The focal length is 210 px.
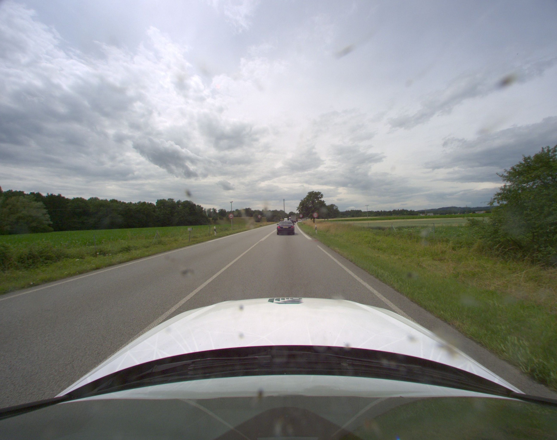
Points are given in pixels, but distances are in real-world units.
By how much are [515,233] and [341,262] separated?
592cm

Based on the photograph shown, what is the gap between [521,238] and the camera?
7763 millimetres

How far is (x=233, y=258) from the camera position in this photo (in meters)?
8.21

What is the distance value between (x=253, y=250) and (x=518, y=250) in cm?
1068

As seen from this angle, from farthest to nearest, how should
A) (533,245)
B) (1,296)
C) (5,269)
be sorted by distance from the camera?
(5,269) → (533,245) → (1,296)

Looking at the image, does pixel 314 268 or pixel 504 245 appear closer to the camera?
pixel 314 268

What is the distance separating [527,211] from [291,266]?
7634 mm

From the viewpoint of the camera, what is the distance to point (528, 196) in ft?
23.0

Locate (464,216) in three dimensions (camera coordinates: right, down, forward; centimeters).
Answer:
(798, -8, 914)

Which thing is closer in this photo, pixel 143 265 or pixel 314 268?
pixel 314 268

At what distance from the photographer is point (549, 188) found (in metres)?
7.39

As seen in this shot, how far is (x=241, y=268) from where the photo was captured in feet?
21.5

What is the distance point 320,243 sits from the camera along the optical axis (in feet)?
43.0

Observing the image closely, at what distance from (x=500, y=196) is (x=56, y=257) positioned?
19175 millimetres

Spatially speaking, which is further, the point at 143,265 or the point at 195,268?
the point at 143,265

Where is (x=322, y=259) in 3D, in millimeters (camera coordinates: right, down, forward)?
(1536, 1515, 7916)

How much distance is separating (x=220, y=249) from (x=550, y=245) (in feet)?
40.6

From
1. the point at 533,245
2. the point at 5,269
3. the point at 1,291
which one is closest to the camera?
the point at 1,291

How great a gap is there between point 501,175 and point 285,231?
48.1ft

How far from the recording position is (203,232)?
31866 millimetres

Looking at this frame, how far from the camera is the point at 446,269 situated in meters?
6.59

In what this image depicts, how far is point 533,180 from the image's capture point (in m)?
7.06

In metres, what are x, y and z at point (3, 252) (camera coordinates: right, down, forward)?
(-10.98, 1.31, 8.21)
